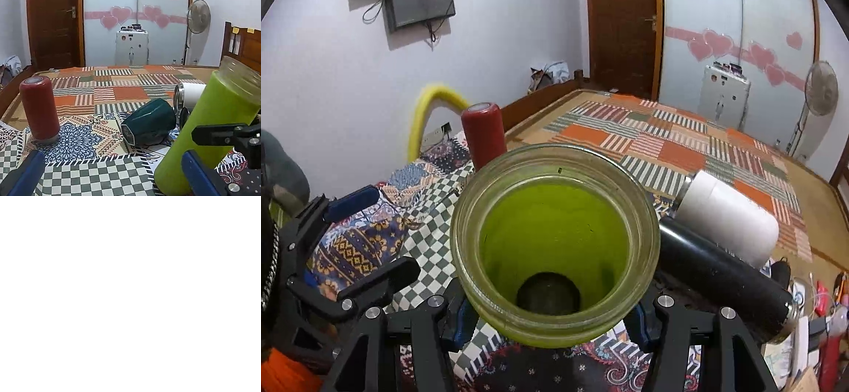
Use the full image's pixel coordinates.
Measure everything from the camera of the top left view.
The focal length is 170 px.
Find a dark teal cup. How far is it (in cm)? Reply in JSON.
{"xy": [149, 126], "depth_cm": 27.4}
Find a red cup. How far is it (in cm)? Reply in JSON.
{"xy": [41, 112], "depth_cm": 26.5}
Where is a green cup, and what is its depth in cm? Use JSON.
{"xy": [199, 113], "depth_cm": 14.1}
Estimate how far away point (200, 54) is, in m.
1.983
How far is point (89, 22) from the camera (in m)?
1.933
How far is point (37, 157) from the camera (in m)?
0.099
